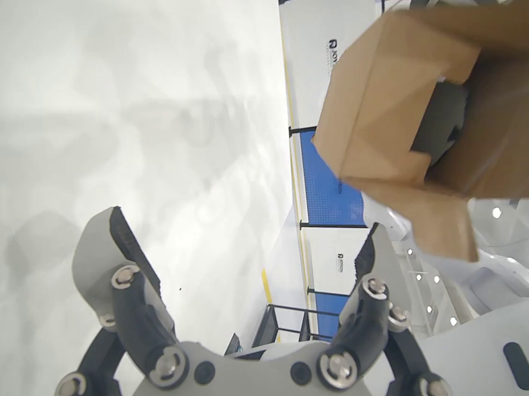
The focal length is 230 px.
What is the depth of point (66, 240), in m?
0.134
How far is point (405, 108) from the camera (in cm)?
11.1
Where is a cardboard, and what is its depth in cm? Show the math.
Location: (356, 117)
Edges: (442, 6), (442, 255)
Apparent size = 255 - 6 = 249 px
Real size ~ 11.4 cm
Distance = focal length * real size / apparent size = 230 * 11.4 / 249 = 10.5 cm
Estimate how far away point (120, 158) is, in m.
0.169
